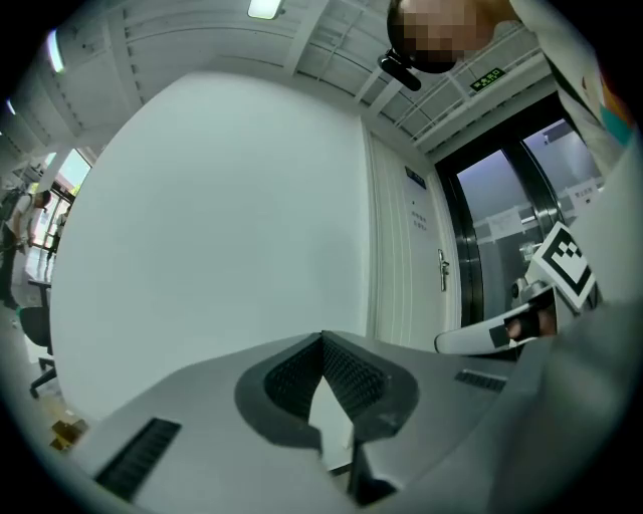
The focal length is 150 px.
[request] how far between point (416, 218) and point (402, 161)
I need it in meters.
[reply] Roughly 0.590 m.
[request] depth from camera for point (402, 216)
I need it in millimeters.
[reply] Roughly 947 mm.
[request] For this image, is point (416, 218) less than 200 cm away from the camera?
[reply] Yes.
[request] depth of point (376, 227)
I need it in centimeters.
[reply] Roughly 76.9 cm.
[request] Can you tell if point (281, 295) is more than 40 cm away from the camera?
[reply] Yes.
